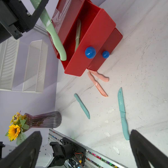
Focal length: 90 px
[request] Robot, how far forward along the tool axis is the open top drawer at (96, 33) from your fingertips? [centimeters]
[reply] Estimated 21.4 cm.
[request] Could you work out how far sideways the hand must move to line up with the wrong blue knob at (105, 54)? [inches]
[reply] I'd say 3.5 in to the right.
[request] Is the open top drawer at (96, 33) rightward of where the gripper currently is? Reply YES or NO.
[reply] YES
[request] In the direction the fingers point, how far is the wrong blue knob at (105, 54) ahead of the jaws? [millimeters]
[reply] About 344 mm, forward only.
